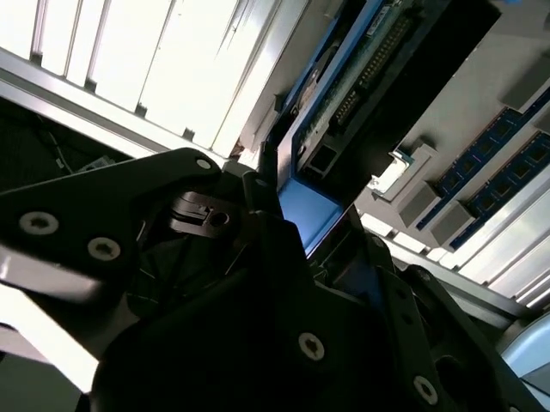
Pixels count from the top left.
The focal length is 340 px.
Prompt: Can you tell if pixel (335, 275) is more than 10 in away from the camera?
(A) No
(B) Yes
Response: (A) No

Prompt: Camera distance of pixel (134, 67)?
(A) 10 in
(B) 20 in
Response: (A) 10 in

Prompt: What depth does the camera see pixel (190, 119) at?
(A) 18 in
(B) 6 in
(C) 30 in
(D) 10 in
Response: (D) 10 in

Prompt: What distance separates pixel (322, 366) from pixel (467, 360)?
Response: 2 in

Prompt: Is pixel (322, 366) more than 1 in from where the picture was taken?
(A) No
(B) Yes
Response: (B) Yes

